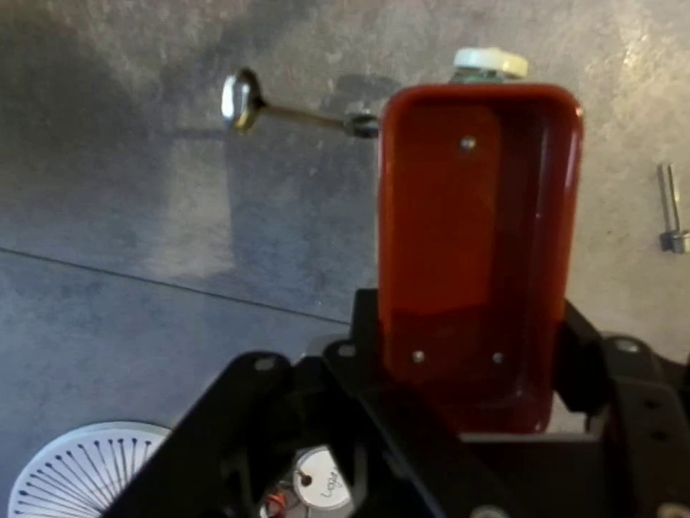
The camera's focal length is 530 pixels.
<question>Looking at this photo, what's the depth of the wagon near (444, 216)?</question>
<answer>152 millimetres</answer>
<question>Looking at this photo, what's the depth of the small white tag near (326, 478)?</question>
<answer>248 millimetres</answer>
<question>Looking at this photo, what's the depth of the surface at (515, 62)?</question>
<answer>151 millimetres</answer>
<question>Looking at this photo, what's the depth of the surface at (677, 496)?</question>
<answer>71 millimetres</answer>
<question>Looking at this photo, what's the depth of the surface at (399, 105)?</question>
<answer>133 millimetres</answer>
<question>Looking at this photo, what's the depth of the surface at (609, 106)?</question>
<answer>208 millimetres</answer>
